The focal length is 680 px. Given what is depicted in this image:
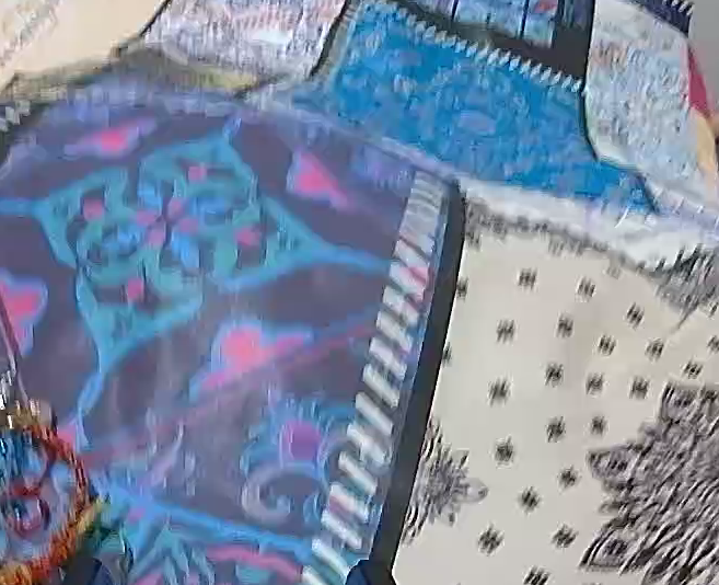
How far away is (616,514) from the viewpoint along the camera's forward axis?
181 millimetres

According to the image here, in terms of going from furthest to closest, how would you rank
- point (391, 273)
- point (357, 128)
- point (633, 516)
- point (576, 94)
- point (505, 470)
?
point (576, 94)
point (357, 128)
point (391, 273)
point (505, 470)
point (633, 516)

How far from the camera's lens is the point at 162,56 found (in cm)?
44.7

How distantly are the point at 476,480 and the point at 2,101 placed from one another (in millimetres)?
293

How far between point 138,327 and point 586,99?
1.627 feet

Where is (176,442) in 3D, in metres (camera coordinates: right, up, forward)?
(-0.056, -0.045, 0.198)

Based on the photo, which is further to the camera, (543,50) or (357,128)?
(543,50)

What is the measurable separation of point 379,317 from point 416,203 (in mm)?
62

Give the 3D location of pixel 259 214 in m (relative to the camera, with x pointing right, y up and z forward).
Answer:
(-0.037, 0.030, 0.252)

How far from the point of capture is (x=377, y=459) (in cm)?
20.2

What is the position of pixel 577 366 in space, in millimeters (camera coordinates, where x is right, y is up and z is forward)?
(75, -23, 223)

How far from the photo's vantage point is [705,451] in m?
0.18

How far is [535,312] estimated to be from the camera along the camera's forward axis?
0.761 feet

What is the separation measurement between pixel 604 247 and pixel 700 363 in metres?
0.08

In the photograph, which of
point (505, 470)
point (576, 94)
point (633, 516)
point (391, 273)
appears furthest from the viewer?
point (576, 94)

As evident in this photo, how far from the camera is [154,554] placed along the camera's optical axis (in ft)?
0.56

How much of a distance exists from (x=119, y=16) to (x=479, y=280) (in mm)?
485

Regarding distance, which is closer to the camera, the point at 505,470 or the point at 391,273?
the point at 505,470

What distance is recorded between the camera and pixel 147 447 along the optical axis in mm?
196

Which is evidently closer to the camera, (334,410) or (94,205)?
(334,410)

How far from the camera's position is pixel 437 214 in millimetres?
263

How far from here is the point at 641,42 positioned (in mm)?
607

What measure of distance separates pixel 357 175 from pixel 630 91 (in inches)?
17.03
